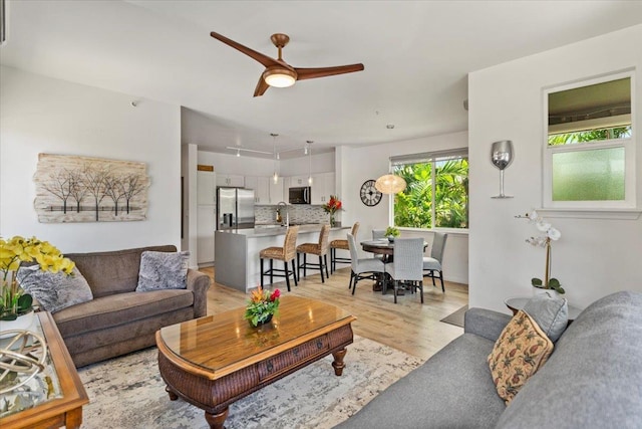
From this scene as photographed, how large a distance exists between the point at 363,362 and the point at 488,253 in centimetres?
166

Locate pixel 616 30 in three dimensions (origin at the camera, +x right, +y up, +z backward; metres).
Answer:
(2.33, 1.45, -2.52)

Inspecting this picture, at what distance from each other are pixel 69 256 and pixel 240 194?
15.5 feet

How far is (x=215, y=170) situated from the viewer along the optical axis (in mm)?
7852

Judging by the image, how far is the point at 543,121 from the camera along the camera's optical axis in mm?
2906

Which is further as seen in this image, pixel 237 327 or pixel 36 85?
pixel 36 85

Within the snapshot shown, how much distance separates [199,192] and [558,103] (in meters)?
6.50

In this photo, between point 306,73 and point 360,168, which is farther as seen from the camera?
point 360,168

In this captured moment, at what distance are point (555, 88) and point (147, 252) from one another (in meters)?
4.33

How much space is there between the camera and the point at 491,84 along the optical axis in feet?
10.4

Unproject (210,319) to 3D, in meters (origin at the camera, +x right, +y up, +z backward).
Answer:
(-0.84, -0.80, -2.44)

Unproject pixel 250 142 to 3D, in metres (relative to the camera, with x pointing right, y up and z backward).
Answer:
(-1.48, 1.51, -6.69)

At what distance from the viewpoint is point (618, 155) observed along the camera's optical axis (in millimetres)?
2623

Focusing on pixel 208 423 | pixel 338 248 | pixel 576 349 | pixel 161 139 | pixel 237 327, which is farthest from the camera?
pixel 338 248

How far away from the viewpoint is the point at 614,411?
68 cm

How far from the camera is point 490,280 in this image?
322 cm

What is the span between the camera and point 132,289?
3361 millimetres

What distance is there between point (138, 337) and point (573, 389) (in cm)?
317

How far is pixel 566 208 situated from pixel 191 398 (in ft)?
10.6

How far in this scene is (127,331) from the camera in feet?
9.22

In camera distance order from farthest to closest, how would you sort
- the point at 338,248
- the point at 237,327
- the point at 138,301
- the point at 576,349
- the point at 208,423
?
1. the point at 338,248
2. the point at 138,301
3. the point at 237,327
4. the point at 208,423
5. the point at 576,349

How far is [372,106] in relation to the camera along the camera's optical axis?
4375 mm

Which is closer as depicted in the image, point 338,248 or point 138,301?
point 138,301
